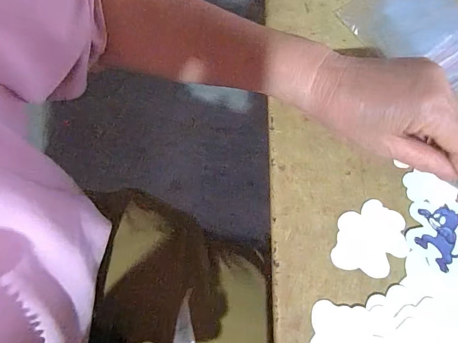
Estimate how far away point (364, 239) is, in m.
0.274
